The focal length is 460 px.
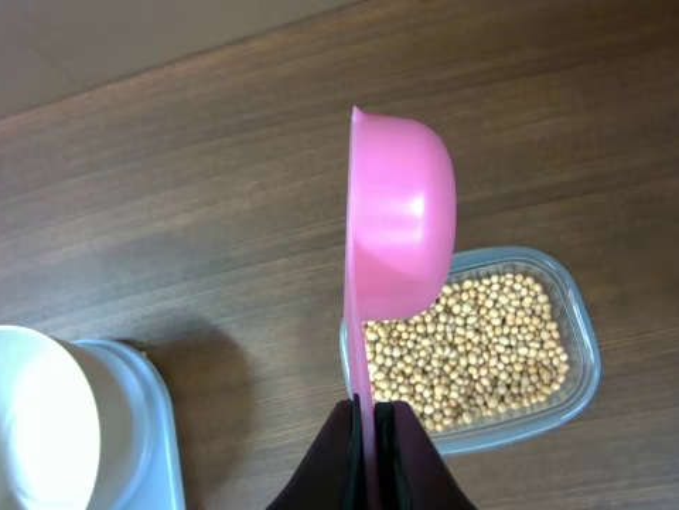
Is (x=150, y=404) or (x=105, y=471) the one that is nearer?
(x=105, y=471)

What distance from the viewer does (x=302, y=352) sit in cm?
38.5

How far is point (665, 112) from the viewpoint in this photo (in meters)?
0.36

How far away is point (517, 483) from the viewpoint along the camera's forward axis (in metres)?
0.33

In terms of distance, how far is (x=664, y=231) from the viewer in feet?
1.13

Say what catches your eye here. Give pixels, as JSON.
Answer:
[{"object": "pink plastic scoop", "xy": [401, 213]}]

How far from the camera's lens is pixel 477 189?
384 mm

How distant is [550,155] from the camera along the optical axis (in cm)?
37.7

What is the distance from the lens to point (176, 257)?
1.413ft

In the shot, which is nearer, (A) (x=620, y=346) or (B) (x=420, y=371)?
(B) (x=420, y=371)

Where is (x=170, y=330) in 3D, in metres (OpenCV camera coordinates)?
(-0.147, 0.067, 0.415)

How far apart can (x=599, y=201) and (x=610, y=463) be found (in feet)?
0.66

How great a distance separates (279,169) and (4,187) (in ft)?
0.96

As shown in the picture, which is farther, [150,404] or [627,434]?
[150,404]

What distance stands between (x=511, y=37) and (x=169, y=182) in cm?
34.8

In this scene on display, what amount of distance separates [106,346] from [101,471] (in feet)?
0.41

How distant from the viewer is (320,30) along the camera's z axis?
0.45 m

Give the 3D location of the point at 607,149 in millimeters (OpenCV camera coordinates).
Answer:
(226, -89, 368)
